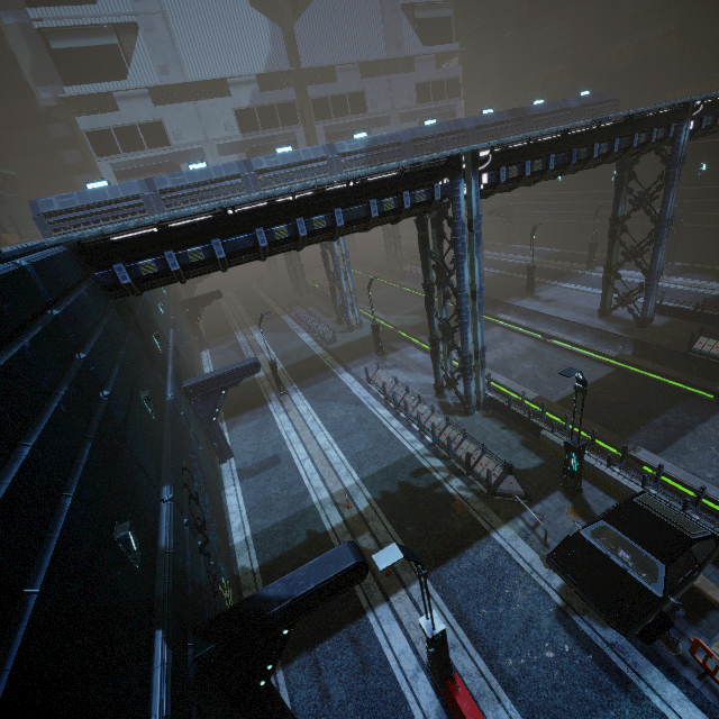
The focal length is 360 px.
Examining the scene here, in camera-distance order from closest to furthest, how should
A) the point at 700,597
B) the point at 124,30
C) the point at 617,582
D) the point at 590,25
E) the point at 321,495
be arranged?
the point at 617,582 → the point at 700,597 → the point at 321,495 → the point at 124,30 → the point at 590,25

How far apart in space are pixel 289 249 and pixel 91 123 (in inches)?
1645

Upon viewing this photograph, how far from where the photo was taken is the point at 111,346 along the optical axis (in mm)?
9094

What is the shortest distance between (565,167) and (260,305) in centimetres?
3528

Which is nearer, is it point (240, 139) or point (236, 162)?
point (236, 162)

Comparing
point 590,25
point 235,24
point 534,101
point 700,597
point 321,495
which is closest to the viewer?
point 700,597

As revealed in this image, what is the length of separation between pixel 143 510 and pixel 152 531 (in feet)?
1.63

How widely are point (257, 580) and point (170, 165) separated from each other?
45880mm

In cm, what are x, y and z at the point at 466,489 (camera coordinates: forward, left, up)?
(1470, -439, -531)

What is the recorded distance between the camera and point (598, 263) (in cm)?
3428

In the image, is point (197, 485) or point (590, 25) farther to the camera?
point (590, 25)

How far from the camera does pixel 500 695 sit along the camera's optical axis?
29.8 ft

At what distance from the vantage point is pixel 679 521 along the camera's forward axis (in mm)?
10016

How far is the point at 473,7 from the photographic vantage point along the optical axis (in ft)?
171

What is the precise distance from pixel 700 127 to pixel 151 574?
2889 centimetres

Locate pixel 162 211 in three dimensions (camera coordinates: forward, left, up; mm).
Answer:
(21875, 11997, 8989)

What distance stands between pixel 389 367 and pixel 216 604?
1726cm

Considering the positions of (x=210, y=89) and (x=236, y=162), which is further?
(x=210, y=89)

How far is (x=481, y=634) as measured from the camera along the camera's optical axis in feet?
33.8

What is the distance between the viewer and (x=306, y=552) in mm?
13609

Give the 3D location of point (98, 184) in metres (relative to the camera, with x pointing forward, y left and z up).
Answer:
(21.39, 15.54, 10.39)

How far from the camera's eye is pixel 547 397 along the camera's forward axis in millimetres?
20422

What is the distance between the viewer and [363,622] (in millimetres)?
11117
